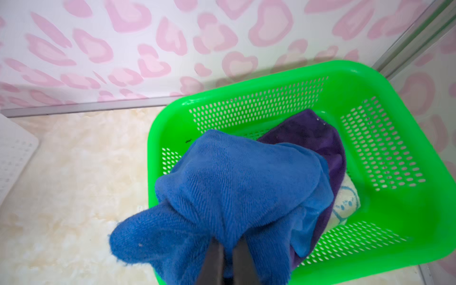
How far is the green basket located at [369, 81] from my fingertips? around 304 mm
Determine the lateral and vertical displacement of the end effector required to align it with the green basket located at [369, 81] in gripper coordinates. 225 mm right, 57 mm up
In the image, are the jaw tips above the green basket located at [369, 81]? no
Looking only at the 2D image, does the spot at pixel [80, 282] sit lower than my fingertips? yes
